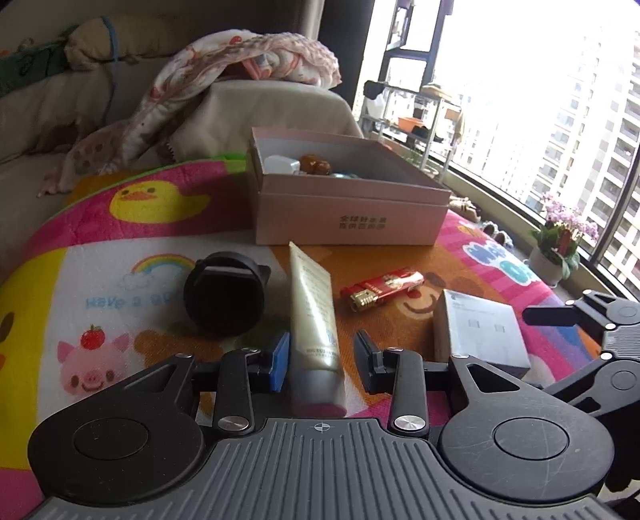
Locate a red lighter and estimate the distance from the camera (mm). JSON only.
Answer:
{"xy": [382, 290], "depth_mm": 231}

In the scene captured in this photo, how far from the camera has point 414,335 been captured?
21.2 centimetres

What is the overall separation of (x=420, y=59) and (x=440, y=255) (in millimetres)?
2912

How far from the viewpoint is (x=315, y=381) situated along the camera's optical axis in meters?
0.122

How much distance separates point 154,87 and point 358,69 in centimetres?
88.4

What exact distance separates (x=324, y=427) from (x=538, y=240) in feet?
6.189

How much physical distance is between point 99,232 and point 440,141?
2.381m

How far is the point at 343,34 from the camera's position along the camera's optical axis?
2.901 ft

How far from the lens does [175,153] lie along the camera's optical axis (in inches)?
15.87

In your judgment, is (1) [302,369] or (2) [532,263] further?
(2) [532,263]

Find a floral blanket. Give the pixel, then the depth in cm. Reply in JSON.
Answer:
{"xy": [224, 64], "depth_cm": 40.5}

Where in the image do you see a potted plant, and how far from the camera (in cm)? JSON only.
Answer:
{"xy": [560, 244], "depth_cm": 129.8}

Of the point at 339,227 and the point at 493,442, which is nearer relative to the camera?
the point at 493,442

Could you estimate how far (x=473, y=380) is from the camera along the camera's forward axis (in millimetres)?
74

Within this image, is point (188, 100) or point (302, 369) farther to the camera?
point (188, 100)

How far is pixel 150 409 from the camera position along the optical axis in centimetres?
5.9

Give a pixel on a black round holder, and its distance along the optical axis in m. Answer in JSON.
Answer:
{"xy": [224, 294], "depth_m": 0.168}

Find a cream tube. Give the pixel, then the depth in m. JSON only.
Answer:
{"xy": [314, 320], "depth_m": 0.150}

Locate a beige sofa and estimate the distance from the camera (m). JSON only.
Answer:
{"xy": [276, 108], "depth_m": 0.459}

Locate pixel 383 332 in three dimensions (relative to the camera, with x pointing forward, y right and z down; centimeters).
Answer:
(21.1, 4.6, 5.0)

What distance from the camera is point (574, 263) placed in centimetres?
125.0

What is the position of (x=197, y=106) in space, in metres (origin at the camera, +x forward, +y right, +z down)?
(0.424, -0.208, -0.265)

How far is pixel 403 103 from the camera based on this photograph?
2.472 meters
